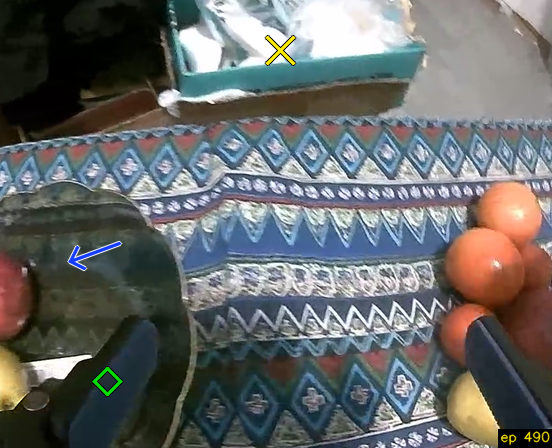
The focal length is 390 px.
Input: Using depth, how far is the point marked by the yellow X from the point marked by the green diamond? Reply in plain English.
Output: From the point marked by the yellow X to the point marked by the green diamond it is 51.5 cm.
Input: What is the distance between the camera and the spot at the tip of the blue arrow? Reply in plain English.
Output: Seen from the camera, the spot at the tip of the blue arrow lies at a depth of 28.8 cm.
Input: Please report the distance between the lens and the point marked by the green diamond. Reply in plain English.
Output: Looking through the camera, the point marked by the green diamond is about 8.2 cm away.
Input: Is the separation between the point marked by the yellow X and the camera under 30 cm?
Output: no
